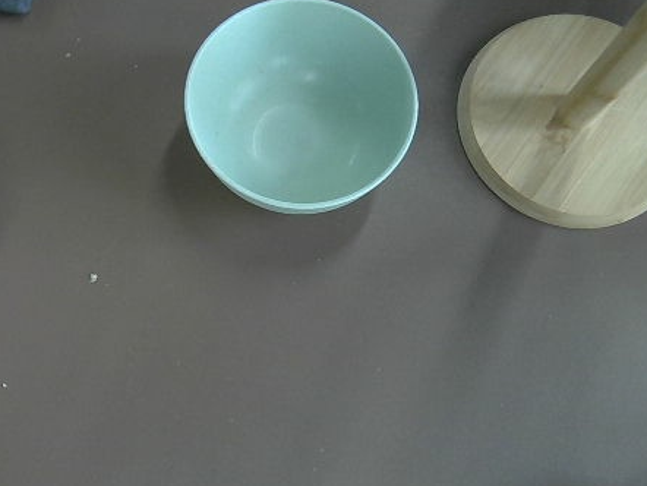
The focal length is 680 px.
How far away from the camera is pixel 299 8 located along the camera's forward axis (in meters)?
0.42

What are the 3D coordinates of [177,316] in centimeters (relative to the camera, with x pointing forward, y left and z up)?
(40.6, 8.9, -4.5)

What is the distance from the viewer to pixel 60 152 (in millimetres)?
431

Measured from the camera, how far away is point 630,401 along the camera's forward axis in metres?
0.42

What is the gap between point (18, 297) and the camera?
15.75 inches

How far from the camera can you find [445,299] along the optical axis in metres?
0.43

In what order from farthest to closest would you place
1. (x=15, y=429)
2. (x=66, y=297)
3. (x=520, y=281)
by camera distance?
(x=520, y=281)
(x=66, y=297)
(x=15, y=429)

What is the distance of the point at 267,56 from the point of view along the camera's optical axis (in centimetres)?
43.1

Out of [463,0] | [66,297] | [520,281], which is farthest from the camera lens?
[463,0]

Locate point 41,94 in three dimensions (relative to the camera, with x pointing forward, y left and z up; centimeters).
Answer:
(44.2, 18.7, 9.9)

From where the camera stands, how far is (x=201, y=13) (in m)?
0.47

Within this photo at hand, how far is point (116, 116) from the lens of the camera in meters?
0.44

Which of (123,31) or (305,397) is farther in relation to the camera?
(123,31)

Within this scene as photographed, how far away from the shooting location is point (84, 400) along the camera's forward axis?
1.266 ft

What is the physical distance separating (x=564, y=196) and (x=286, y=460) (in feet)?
0.78

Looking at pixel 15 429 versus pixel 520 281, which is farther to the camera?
pixel 520 281

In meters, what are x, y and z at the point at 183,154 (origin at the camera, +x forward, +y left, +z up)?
(0.439, 0.091, 0.058)

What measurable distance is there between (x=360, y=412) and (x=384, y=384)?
0.87 inches

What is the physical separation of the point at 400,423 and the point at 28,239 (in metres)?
0.26

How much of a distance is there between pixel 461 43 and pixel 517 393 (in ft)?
0.78

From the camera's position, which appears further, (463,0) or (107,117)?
(463,0)

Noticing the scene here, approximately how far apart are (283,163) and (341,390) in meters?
0.15

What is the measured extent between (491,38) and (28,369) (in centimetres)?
37.5
